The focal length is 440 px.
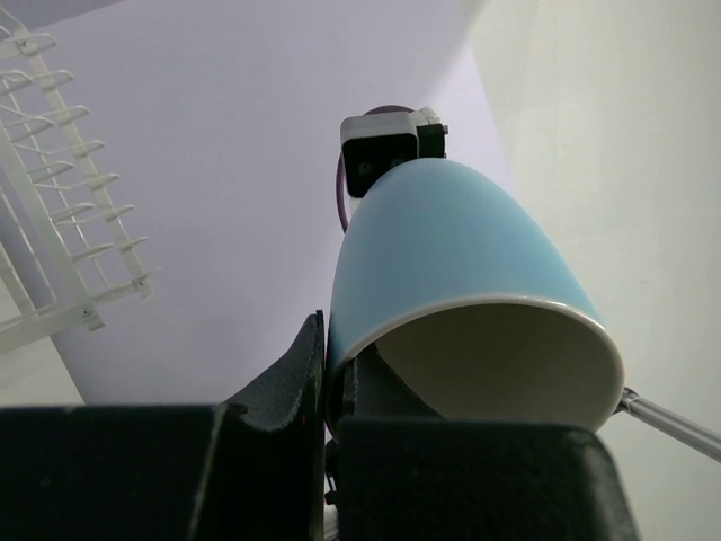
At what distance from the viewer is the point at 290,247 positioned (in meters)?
0.801

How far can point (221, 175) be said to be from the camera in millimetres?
768

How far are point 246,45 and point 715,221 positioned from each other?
3.657 feet

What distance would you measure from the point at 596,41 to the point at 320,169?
0.660 meters

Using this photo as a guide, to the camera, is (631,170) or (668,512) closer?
(631,170)

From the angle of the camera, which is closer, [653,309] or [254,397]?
[254,397]

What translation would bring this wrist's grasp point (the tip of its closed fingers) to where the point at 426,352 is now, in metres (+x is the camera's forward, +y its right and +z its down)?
(0.024, 0.032, 0.013)

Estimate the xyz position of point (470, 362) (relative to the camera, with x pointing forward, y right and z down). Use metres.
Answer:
(0.169, 0.043, 0.034)

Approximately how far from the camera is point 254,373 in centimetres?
81.1

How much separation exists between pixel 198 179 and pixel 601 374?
2.456 ft

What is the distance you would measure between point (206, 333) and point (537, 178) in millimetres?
738

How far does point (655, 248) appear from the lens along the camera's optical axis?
1014 mm

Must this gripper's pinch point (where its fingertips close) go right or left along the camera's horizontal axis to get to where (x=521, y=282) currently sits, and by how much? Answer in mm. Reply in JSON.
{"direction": "right", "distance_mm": 45}

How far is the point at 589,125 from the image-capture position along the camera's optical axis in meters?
0.943

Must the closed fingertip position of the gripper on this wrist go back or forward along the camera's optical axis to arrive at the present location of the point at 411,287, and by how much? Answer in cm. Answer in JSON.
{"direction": "back", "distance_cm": 4.0}

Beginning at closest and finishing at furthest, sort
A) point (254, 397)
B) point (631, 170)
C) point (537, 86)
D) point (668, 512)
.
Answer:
point (254, 397) < point (537, 86) < point (631, 170) < point (668, 512)

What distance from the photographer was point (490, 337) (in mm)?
166

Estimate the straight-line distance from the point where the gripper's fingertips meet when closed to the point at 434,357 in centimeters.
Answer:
4.5

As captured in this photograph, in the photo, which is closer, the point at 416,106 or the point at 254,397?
the point at 254,397

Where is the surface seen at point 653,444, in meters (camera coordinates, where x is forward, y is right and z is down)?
(1.111, 0.753, 0.437)

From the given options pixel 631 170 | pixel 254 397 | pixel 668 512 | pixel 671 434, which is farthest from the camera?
pixel 668 512

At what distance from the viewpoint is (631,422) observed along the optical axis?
1.091m

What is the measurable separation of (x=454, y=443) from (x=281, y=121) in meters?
0.809

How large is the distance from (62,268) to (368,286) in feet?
1.118

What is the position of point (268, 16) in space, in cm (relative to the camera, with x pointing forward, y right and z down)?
(75.7, -15.6, -44.5)

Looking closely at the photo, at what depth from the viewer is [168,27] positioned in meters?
0.731

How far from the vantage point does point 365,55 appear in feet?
2.600
